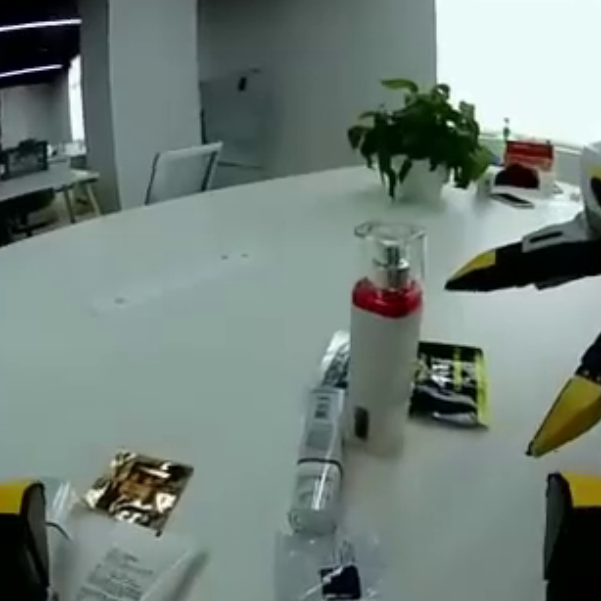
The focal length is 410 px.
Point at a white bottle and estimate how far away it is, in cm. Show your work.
Location: (386, 322)
Edge pixels: (351, 336), (418, 340)
Apparent size = √((418 − 351)² + (340 − 336)²) = 67 px
Actual size ≈ 4.2 cm
Depth = focal length × actual size / apparent size = 410 × 4.2 / 67 = 25.7 cm
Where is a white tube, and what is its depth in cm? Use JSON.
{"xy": [128, 568], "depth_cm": 18.0}
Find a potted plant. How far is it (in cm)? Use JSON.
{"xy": [419, 145], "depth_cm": 93.6}
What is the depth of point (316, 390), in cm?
31.7
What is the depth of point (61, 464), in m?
0.267
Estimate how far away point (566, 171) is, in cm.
185.7
